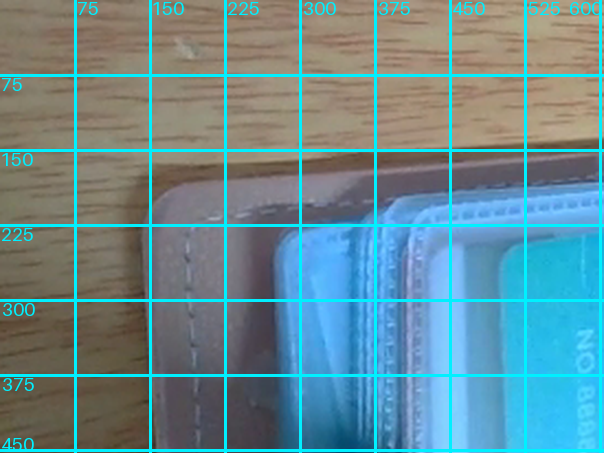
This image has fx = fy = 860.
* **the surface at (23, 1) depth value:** 79 millimeters
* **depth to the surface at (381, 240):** 89 millimeters
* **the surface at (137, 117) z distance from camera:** 85 millimeters
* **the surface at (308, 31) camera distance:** 91 millimeters
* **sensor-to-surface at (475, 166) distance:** 103 millimeters
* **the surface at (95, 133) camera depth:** 83 millimeters
